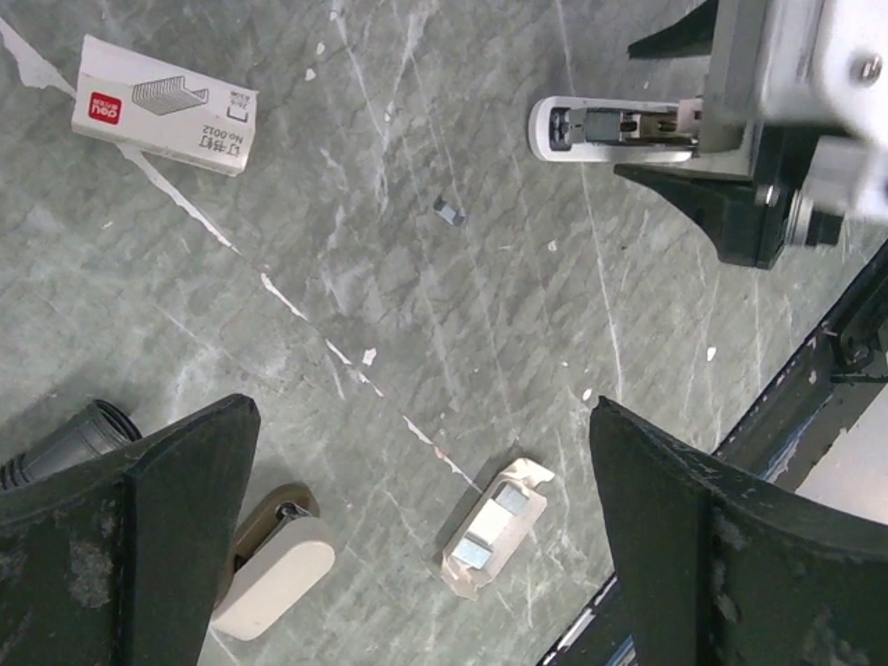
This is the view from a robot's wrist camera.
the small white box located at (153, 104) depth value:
193 millimetres.
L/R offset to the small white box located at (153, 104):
Left by 89 millimetres.
